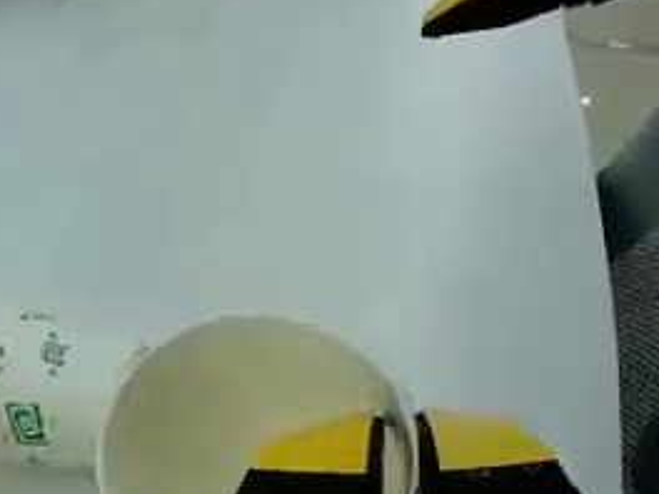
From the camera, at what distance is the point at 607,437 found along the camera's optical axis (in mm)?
185

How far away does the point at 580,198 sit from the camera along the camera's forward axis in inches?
10.47

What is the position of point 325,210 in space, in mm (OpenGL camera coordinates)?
(-2, 19, -279)

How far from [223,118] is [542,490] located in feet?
1.02

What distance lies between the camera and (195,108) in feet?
1.15

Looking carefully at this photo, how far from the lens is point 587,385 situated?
201mm

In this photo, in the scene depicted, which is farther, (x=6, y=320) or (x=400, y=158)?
(x=400, y=158)

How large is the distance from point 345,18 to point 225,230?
23.7 cm

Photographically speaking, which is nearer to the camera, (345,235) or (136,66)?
(345,235)

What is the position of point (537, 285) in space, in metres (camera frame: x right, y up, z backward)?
(0.098, -0.020, -0.236)

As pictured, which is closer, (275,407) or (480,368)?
(275,407)

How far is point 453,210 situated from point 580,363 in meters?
0.10

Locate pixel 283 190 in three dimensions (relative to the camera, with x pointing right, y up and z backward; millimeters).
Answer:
(-26, 31, -292)

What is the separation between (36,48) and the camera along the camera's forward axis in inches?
17.64

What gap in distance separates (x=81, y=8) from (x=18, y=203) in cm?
30.7

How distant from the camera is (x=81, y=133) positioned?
0.35m

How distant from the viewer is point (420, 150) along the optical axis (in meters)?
0.30

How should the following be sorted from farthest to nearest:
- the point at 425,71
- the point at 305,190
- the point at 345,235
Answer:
the point at 425,71, the point at 305,190, the point at 345,235

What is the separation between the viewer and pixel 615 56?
174.2cm

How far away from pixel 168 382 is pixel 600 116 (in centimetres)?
175.8

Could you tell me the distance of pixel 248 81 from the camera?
36.4cm

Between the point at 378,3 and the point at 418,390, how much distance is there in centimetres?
34.8

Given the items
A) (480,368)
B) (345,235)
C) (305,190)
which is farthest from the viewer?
(305,190)
